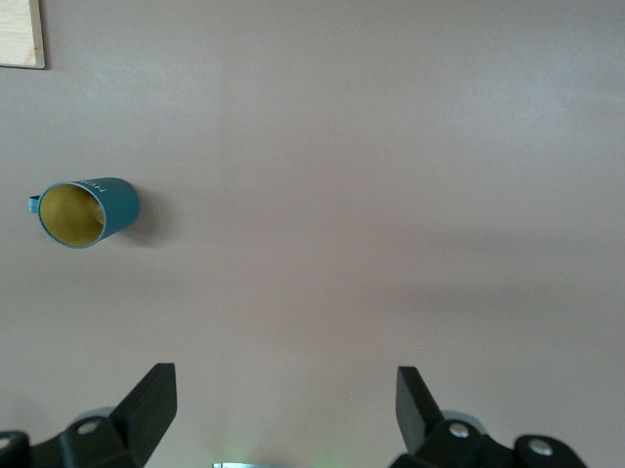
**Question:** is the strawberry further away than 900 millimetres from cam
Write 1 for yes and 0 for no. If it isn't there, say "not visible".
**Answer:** not visible

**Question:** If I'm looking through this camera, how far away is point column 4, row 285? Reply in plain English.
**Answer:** 577 millimetres or so.

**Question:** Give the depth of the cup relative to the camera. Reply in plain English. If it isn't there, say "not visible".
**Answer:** Somewhere near 530 millimetres.

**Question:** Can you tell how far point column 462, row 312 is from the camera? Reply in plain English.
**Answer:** 574 millimetres or so.

